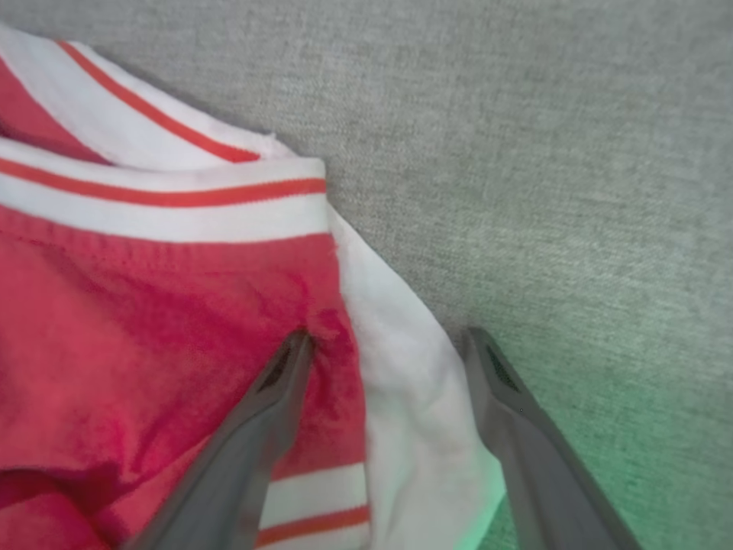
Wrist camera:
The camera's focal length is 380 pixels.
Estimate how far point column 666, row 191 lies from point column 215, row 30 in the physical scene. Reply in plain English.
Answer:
From point column 215, row 30 to point column 666, row 191 it is 12.6 centimetres.
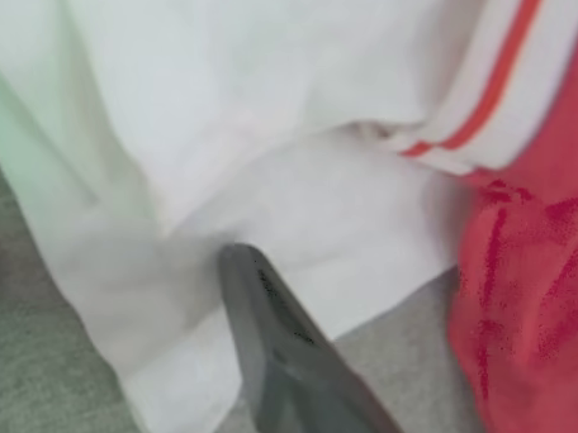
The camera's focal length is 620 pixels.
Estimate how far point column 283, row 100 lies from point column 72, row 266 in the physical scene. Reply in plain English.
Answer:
From point column 72, row 266 to point column 283, row 100 it is 3.9 centimetres.
